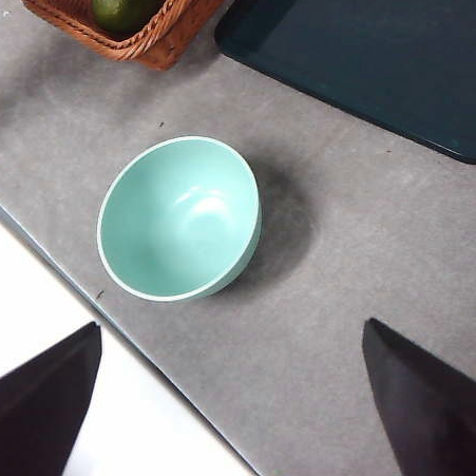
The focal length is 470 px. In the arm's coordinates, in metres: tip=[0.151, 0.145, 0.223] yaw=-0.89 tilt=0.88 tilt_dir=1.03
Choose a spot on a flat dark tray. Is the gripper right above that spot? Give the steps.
Flat dark tray: pixel (393, 54)
Where the gripper would land: (354, 401)
Offset right in the picture ≈ 0.055 m
Offset up in the picture ≈ 0.249 m
Picture right, in the arm's axes = (cos(yaw), sin(yaw)) = (cos(-0.89), sin(-0.89)) = (0.629, -0.777)
Picture up, in the arm's axes = (-sin(yaw), cos(yaw)) = (0.777, 0.629)
Move = offset right * picture right + offset up * picture up = 0.055 * (0.629, -0.777) + 0.249 * (0.777, 0.629) = (0.228, 0.114) m
New position = tip + move = (0.151, 0.145) + (0.228, 0.114) = (0.379, 0.259) m
Distance to move = sqrt(0.228^2 + 0.114^2) = 0.255 m
Lined up (within 0.02 m)? 0.255 >= 0.02, so no
